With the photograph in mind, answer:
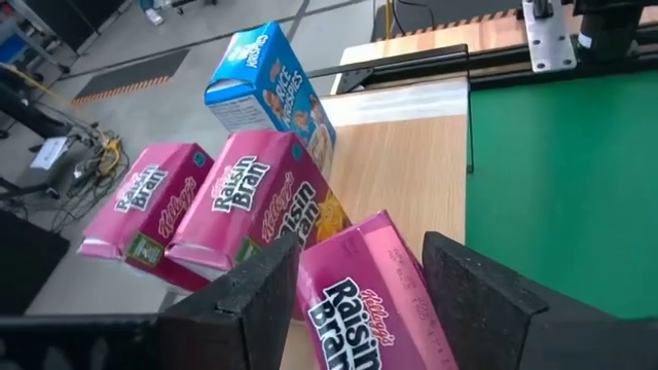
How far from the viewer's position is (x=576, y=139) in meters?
0.370

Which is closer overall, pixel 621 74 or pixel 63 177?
pixel 621 74

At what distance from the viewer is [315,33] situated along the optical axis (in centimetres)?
232.8

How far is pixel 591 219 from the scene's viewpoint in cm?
32.0

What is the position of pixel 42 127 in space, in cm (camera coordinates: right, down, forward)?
(-226.7, -47.2, 257.8)

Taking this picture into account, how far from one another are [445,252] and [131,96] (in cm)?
341.5

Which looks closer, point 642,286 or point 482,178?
point 642,286

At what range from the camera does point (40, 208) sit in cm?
240.4

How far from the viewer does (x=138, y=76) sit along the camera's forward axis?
120.47 inches

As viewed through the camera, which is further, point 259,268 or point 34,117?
point 34,117

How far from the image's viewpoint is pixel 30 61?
3.717 metres

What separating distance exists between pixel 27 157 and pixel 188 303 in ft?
12.221

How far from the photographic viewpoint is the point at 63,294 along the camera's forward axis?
5.902 ft

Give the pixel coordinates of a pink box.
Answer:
(375, 298)

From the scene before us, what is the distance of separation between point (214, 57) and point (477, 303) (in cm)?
300.4

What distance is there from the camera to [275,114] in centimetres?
21.3

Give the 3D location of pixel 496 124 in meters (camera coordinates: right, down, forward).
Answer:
(0.208, -0.080, 0.419)
